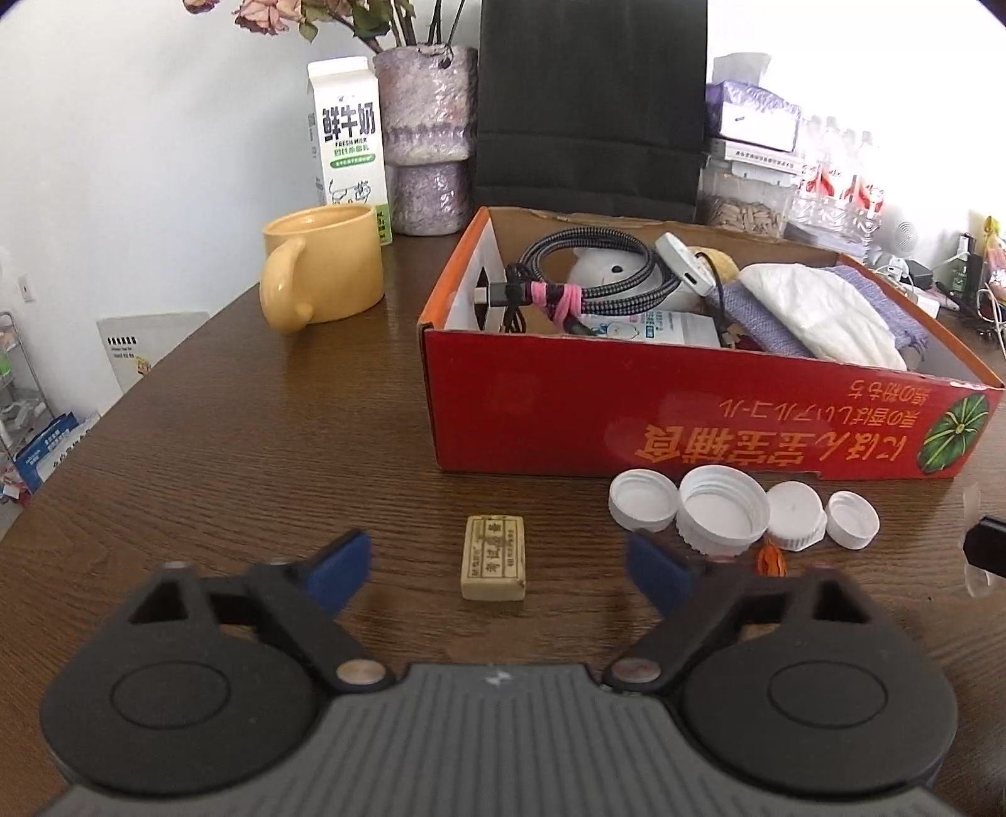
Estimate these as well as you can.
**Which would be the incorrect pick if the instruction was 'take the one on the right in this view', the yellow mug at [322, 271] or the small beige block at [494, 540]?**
the yellow mug

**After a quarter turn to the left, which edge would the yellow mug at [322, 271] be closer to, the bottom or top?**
bottom

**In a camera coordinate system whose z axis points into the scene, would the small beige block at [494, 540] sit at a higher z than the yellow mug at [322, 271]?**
no

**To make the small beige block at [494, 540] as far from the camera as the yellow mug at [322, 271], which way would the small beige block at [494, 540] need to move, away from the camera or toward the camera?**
away from the camera

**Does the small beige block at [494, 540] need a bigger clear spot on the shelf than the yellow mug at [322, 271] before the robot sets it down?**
no

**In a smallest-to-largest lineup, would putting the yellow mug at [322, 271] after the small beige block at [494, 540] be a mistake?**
no

